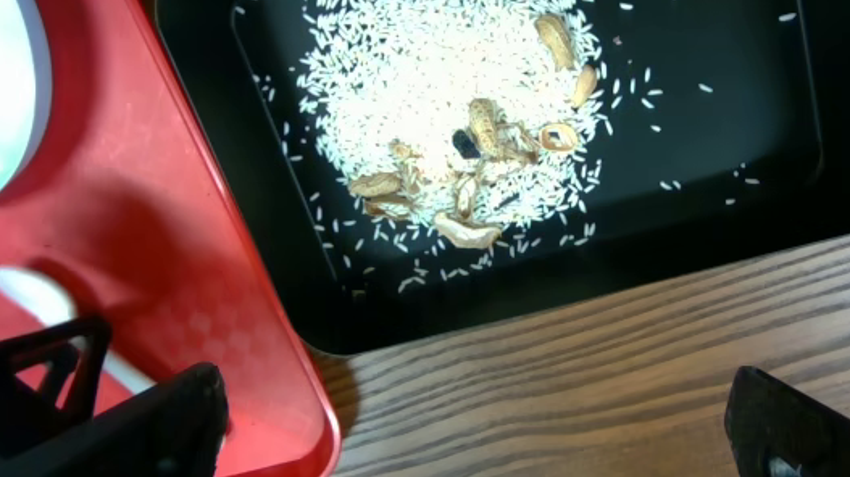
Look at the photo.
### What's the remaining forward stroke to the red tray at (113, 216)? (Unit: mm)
approx. 180 mm

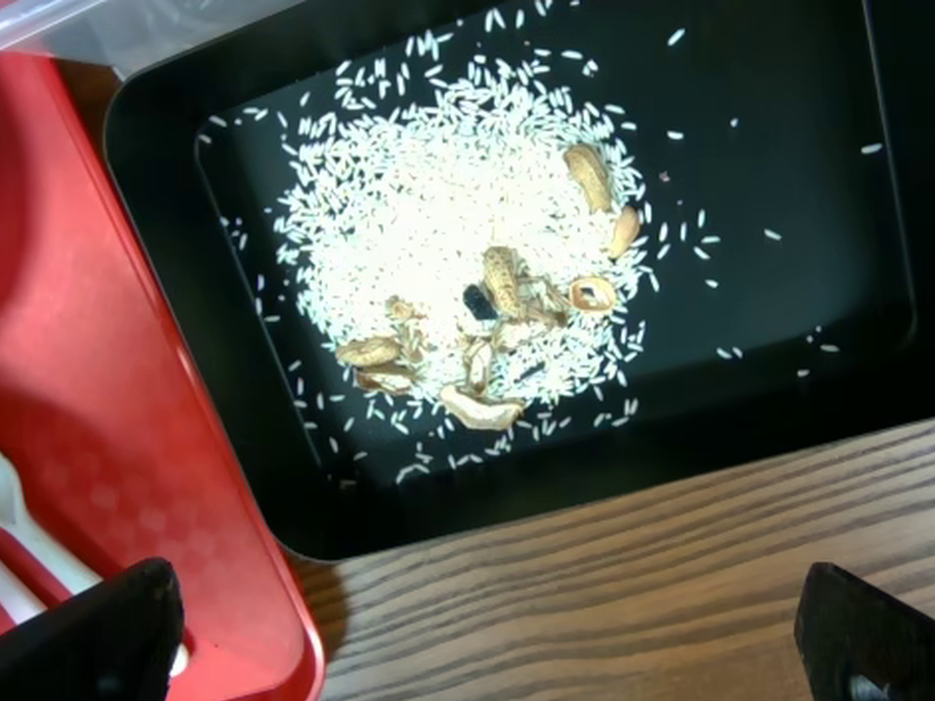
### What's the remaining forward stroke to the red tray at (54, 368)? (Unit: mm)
approx. 181 mm

